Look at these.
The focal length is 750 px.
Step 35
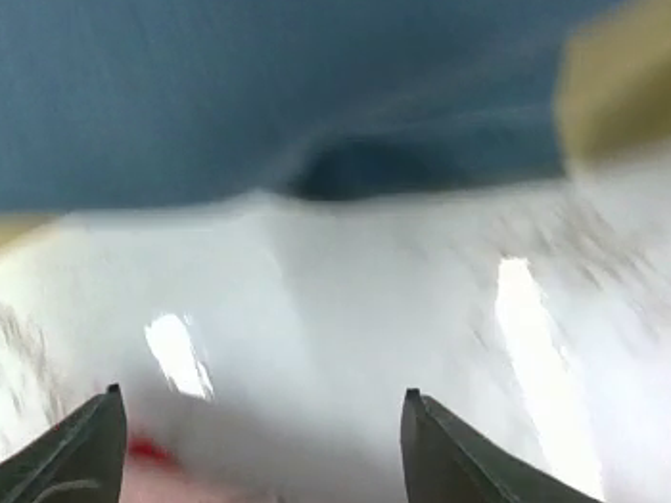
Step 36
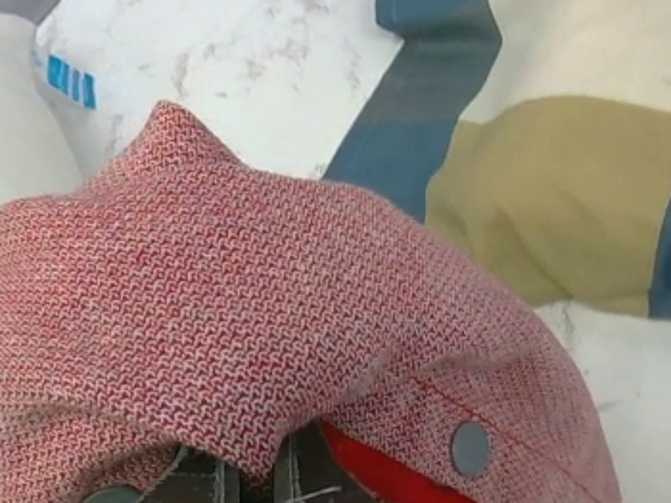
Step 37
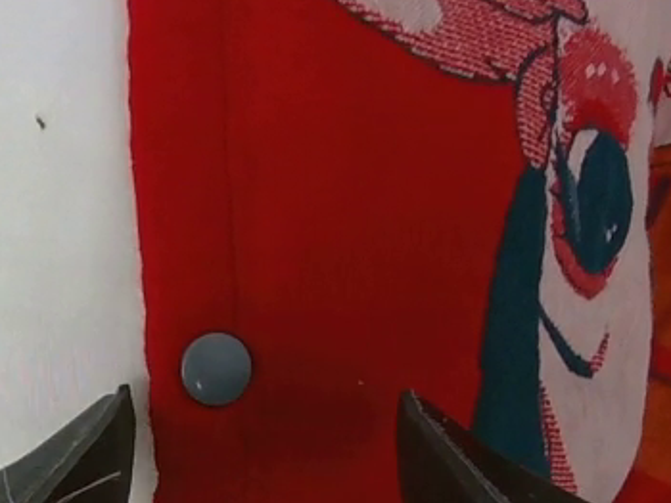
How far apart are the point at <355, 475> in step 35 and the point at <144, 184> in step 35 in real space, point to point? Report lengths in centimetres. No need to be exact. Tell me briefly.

roughly 11 centimetres

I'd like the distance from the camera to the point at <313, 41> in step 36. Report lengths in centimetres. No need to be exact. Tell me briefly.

Approximately 78 centimetres.

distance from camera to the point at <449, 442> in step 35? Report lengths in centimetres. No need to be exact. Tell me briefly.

About 11 centimetres.

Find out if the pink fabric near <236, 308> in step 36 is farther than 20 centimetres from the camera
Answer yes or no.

No.

